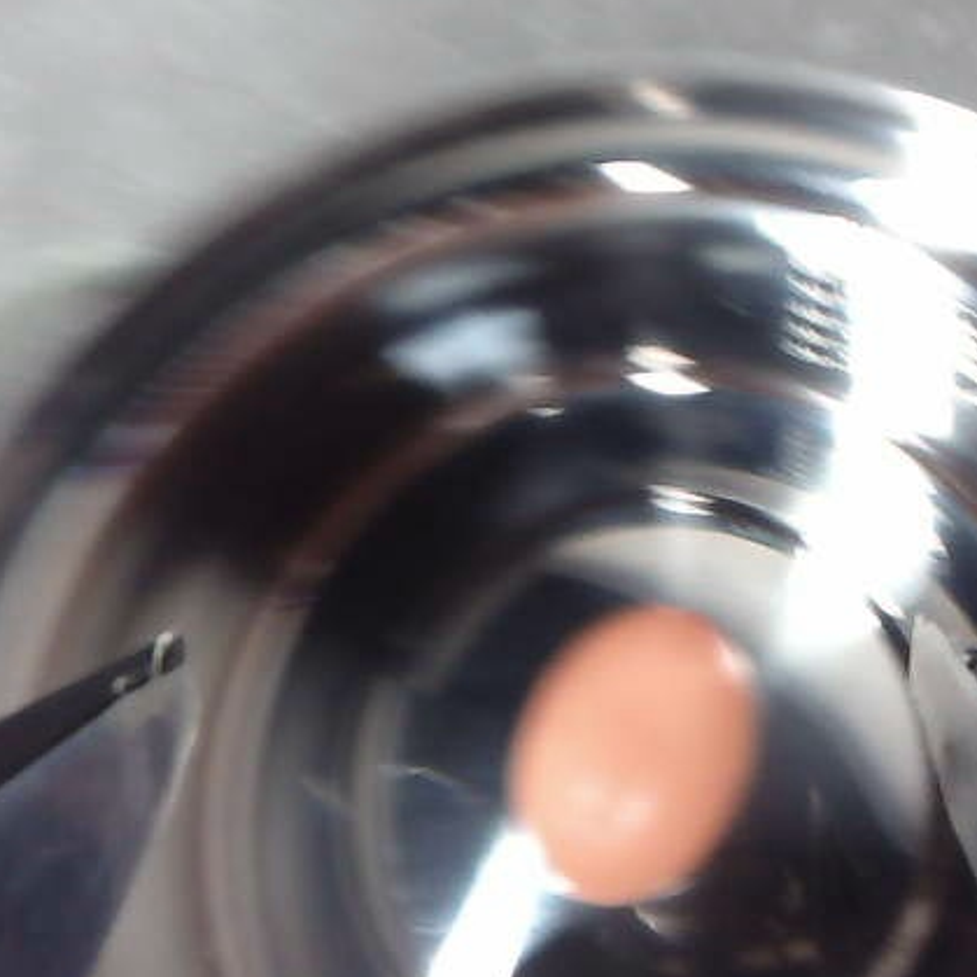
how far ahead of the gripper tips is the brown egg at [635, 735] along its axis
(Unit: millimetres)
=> around 50 mm
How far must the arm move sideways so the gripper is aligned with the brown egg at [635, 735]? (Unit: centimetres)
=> right by 1.4 cm
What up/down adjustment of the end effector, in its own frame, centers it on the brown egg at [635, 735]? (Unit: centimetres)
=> down by 4.6 cm
